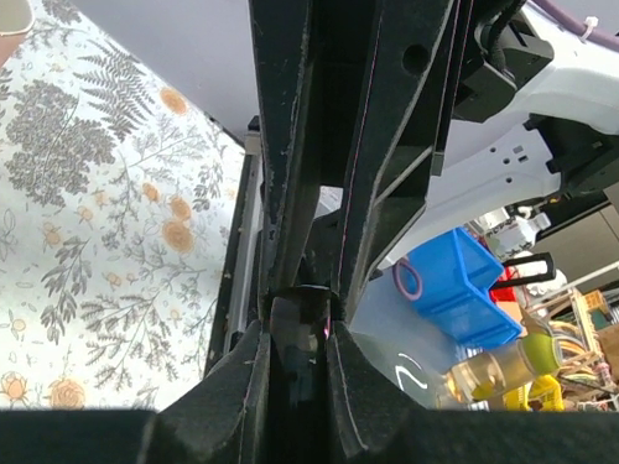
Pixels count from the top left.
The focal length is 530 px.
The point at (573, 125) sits 47.0 centimeters from the camera.
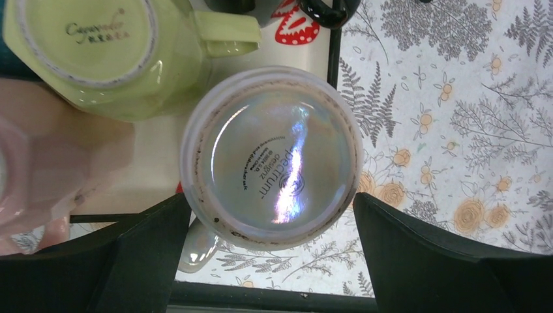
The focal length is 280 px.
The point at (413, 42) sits 25.6 centimeters from the camera.
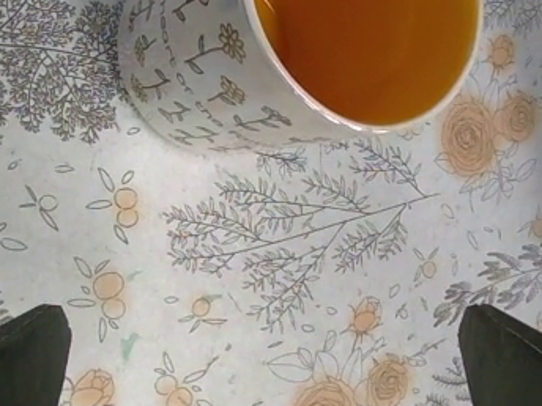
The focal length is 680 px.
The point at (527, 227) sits 39.8 centimeters from the camera.
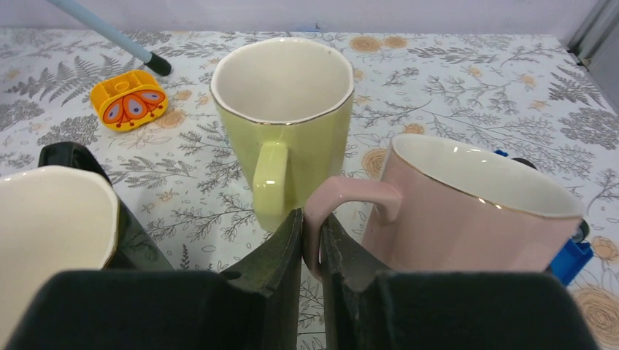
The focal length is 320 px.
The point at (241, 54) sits 19.7 centimeters from the camera.
